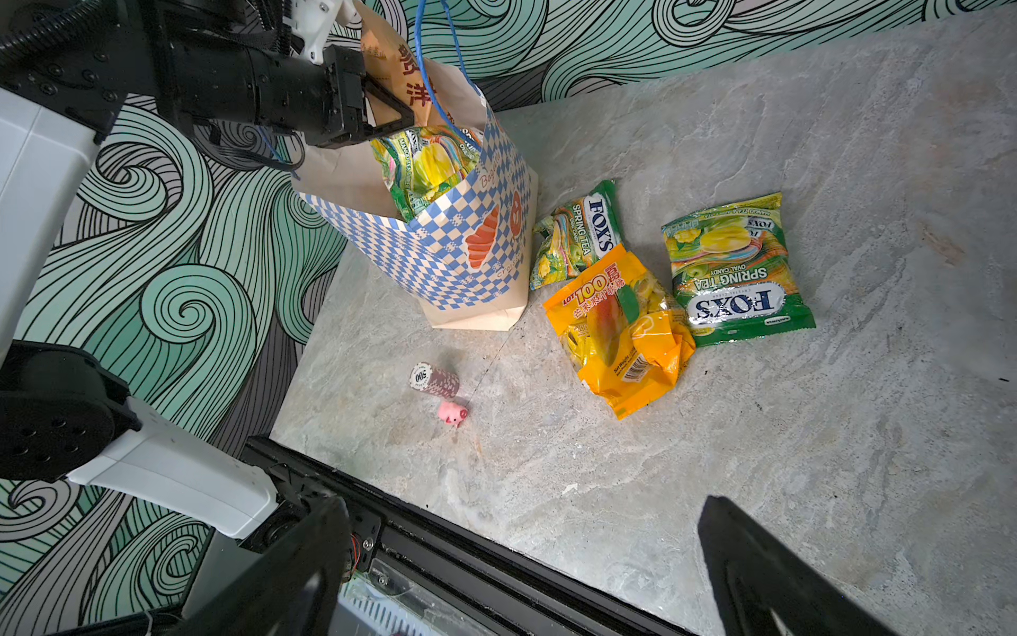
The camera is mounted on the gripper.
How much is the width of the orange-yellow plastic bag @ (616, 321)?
5.2in
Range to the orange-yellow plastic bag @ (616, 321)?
16.3in
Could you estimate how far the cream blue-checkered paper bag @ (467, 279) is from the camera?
17.2in
